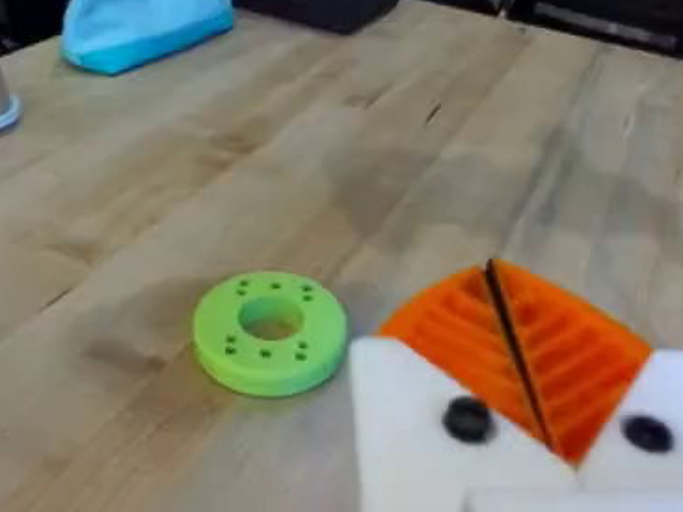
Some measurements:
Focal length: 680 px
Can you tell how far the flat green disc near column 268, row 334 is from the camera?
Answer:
0.399 metres
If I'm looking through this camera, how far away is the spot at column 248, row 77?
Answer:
0.700 metres
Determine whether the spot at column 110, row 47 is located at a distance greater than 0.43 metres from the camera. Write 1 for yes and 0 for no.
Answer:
1
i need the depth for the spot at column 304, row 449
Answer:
0.341 metres
